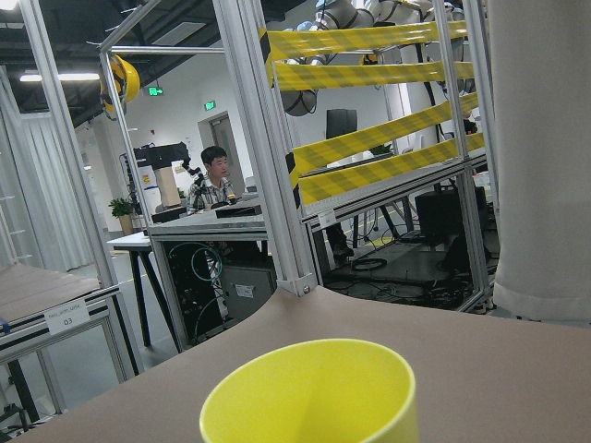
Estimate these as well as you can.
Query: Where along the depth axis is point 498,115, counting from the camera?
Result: approx. 84.9 cm
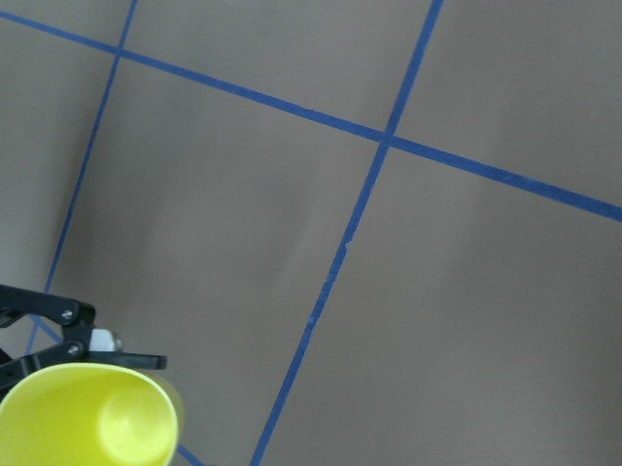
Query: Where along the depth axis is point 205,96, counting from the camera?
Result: approx. 51.5 cm
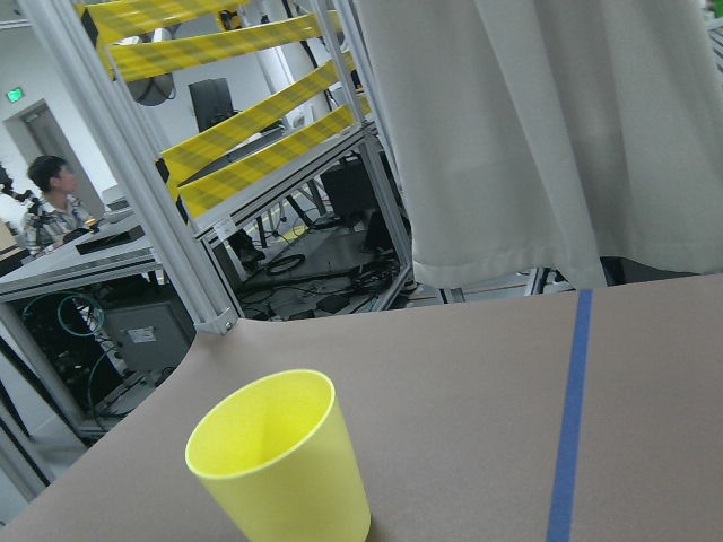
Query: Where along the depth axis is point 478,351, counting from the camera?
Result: approx. 40.0 cm
